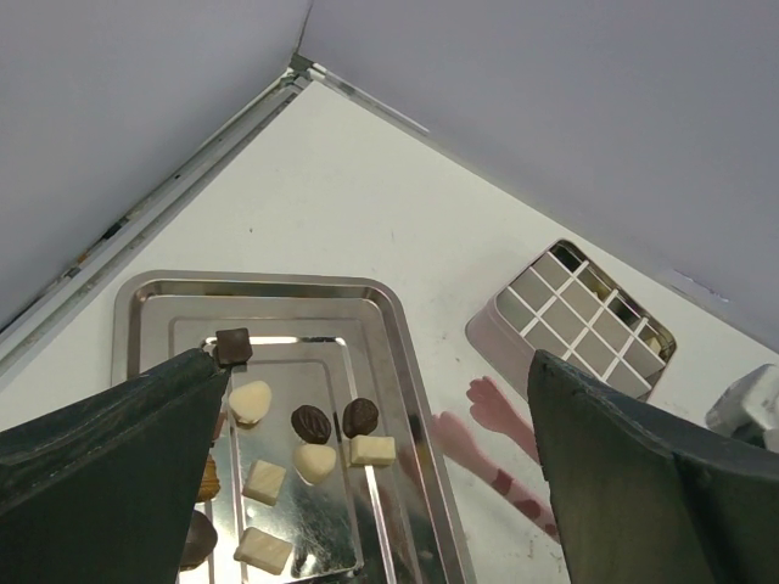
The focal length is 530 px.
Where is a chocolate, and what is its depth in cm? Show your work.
Pixel: (308, 420)
Edges: (296, 409), (328, 441)
Size in the image = √((328 - 296)² + (441 - 409)²) = 45 px
Real size ≈ 3.6 cm
Depth = focal length · real size / size in the image = 530 · 3.6 / 45 = 42.4 cm
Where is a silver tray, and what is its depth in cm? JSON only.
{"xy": [369, 526], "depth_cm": 41.0}
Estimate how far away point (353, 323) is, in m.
0.512
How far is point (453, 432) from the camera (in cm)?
48.5
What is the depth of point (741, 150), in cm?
62.3
